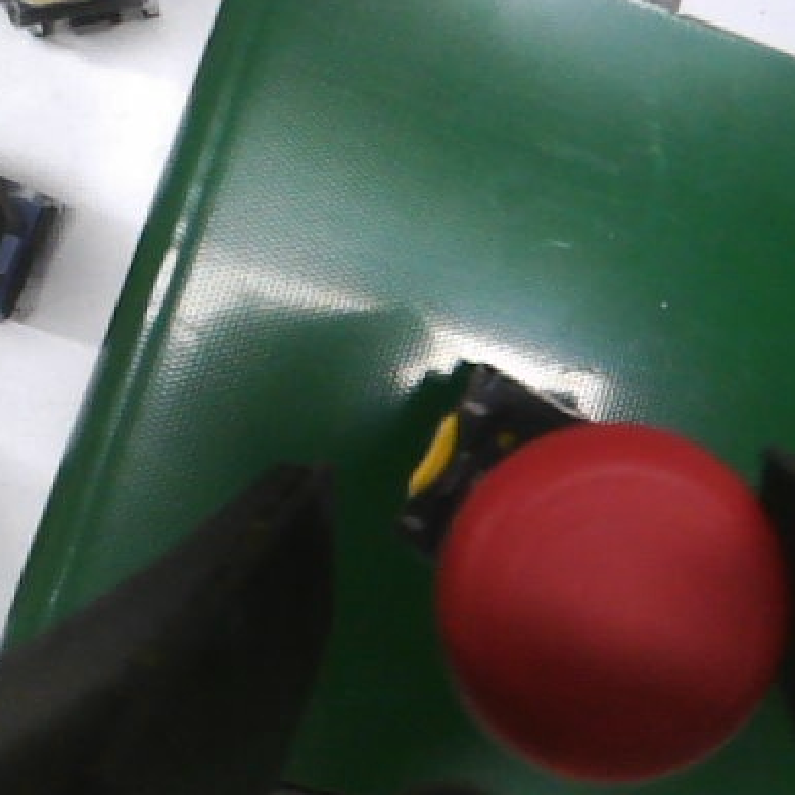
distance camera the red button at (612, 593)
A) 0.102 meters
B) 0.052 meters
A)

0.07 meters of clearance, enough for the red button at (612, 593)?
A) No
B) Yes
B)

